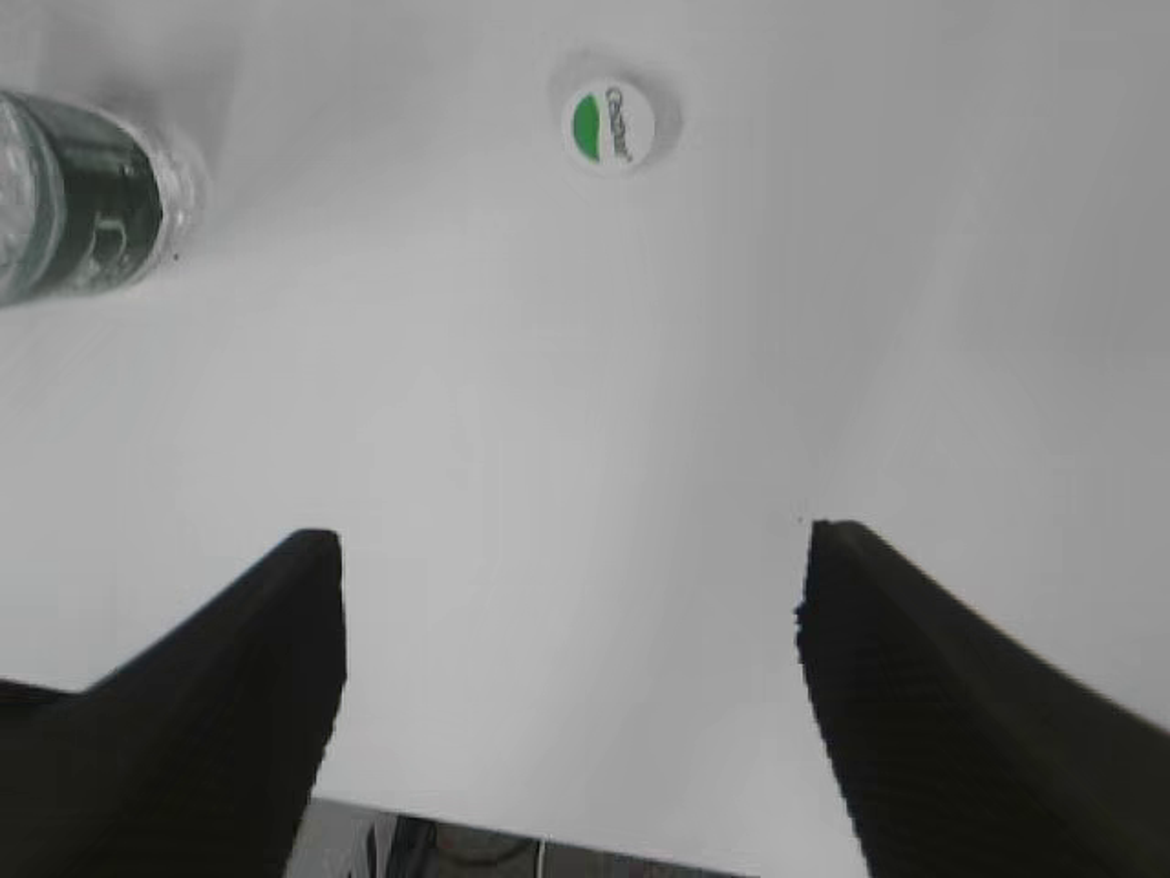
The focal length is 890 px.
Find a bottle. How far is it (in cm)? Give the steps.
Pixel: (103, 192)
Opposite edges: (103, 110), (103, 289)
Size in pixels = 289 - 110 = 179 px
Physical size ~ 5.0 cm
Distance = focal length * physical size / size in pixels = 890 * 5.0 / 179 = 24.9 cm
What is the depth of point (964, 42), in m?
0.282
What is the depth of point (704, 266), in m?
0.295
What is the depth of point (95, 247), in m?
0.238
